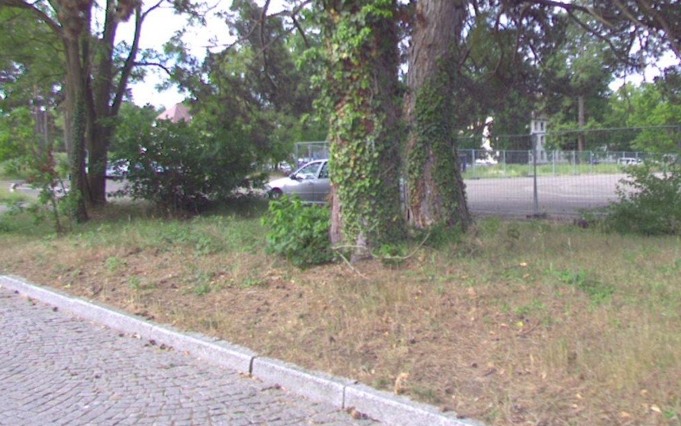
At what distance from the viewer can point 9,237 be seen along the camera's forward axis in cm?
1252

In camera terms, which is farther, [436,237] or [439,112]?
[439,112]

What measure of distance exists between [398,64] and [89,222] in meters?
9.29

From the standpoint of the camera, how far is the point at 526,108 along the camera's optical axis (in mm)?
16091

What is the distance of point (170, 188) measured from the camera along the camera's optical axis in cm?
1554

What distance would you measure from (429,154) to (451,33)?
191cm

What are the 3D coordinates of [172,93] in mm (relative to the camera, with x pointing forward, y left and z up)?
(17004, 4070, 2868)

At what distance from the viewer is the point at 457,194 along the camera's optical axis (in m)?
9.25

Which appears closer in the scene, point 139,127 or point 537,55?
point 139,127

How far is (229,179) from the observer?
17.0m

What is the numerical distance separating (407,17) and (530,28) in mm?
7873

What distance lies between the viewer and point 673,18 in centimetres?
1061

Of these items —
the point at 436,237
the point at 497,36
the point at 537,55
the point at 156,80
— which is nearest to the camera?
the point at 436,237

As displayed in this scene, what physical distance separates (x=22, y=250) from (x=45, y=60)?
6.24 metres

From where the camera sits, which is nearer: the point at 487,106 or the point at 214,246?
the point at 214,246

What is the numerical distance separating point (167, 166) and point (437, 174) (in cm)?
935

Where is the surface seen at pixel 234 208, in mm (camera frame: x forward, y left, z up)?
(15899, 2367, 137)

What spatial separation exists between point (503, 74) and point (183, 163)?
298 inches

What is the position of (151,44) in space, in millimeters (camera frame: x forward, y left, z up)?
(17593, 4763, 4203)

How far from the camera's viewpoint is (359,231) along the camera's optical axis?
722 centimetres

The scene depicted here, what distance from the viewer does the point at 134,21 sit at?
11.3 meters

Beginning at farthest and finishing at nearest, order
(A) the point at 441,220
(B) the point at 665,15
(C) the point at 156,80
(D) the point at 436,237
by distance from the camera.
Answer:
(C) the point at 156,80, (B) the point at 665,15, (A) the point at 441,220, (D) the point at 436,237

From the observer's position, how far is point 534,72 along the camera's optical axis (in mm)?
13565
